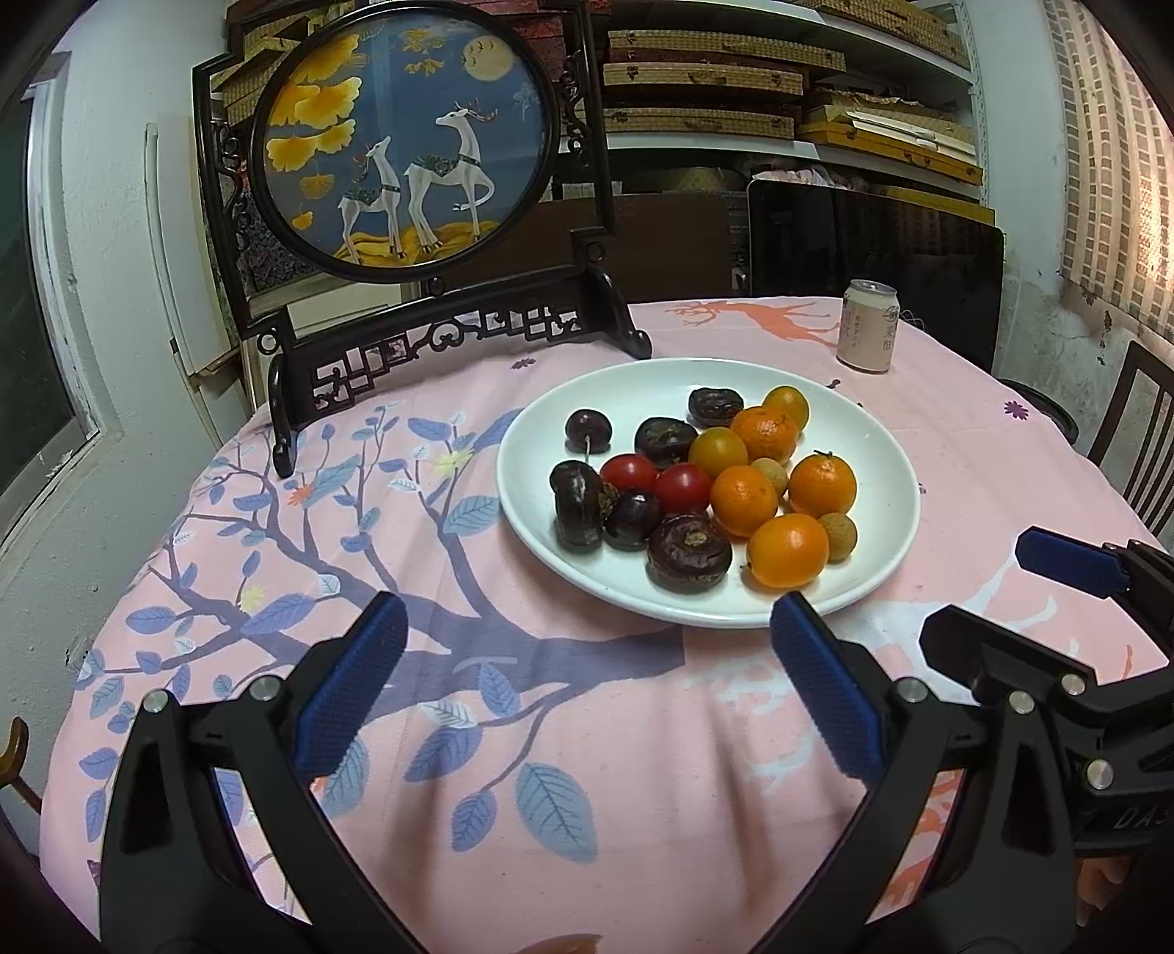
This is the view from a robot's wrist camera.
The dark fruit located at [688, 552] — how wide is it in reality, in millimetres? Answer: 41 millimetres
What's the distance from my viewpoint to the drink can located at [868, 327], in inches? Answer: 14.9 inches
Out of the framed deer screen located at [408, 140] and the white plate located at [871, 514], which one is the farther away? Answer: The framed deer screen
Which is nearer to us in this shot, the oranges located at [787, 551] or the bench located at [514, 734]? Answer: The bench
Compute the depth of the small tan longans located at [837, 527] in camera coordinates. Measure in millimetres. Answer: 201 millimetres
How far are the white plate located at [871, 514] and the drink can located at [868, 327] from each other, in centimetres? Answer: 25.5 centimetres
